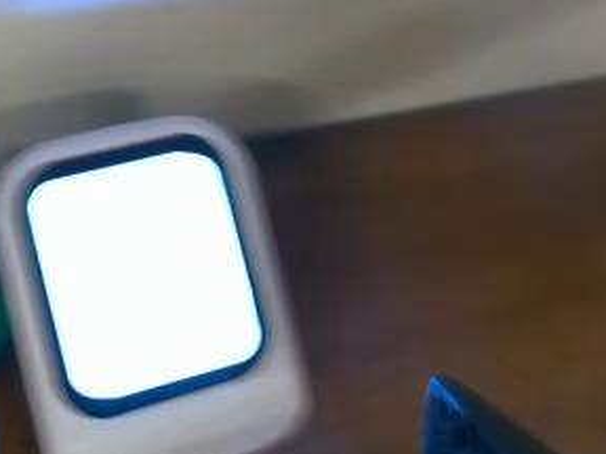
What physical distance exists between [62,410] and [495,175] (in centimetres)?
24.8

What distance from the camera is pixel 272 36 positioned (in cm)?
27.8

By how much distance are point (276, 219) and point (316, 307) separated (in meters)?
0.046

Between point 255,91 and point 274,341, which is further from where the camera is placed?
point 255,91

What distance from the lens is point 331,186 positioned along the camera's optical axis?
34.5 cm

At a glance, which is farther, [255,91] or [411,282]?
[411,282]

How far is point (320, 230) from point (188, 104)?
88 mm

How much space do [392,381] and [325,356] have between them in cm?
3.1

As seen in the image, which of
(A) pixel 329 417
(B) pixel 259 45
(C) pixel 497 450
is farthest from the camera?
(A) pixel 329 417

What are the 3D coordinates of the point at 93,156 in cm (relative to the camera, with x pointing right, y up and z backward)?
(-7.2, 2.4, -22.8)

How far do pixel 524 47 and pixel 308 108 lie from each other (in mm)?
114

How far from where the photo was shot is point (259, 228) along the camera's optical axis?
24.7 centimetres

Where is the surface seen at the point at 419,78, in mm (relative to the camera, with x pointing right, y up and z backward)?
(58, 75, -350)

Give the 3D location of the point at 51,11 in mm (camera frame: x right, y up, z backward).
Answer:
(-86, 74, -221)

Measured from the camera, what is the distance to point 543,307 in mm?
345

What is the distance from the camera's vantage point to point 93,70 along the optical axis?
0.849 feet

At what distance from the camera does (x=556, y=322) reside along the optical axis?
344 millimetres

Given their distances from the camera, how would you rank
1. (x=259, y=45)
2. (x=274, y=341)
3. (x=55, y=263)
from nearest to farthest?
1. (x=55, y=263)
2. (x=274, y=341)
3. (x=259, y=45)

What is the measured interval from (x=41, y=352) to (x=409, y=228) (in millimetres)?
191

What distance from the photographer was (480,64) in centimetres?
35.6

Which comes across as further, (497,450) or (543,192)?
(543,192)

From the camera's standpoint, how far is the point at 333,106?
347 millimetres

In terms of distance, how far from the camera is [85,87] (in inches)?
10.50
